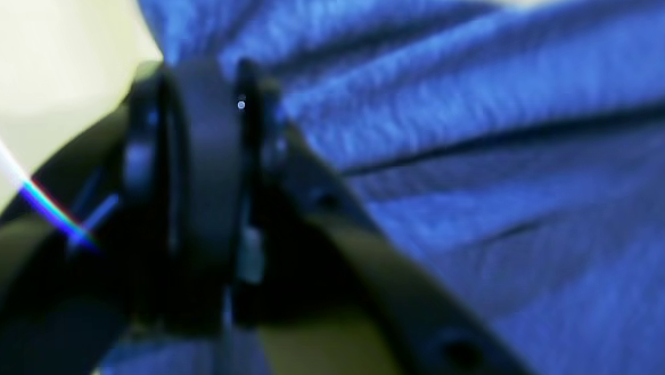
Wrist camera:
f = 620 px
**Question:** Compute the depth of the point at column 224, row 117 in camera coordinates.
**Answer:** Depth: 9.4 centimetres.

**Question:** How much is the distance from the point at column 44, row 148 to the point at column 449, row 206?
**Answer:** roughly 14.7 centimetres

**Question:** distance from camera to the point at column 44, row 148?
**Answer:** Roughly 18.4 centimetres from the viewpoint.

